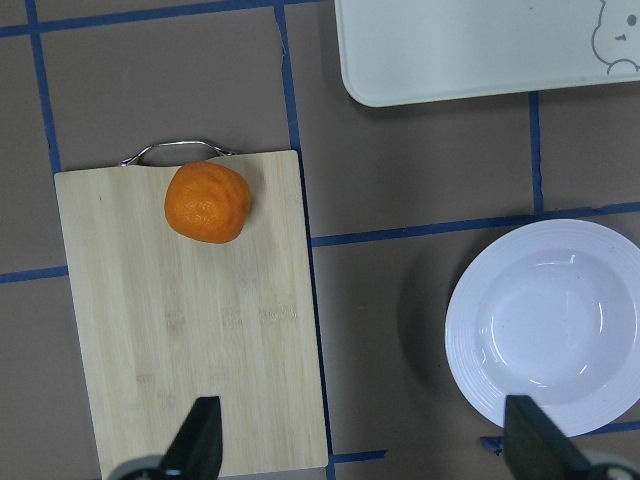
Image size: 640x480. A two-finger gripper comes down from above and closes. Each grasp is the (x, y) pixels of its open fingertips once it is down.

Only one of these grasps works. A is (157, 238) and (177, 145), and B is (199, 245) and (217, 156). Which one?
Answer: B

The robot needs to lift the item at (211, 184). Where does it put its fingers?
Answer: [[162, 190], [259, 214]]

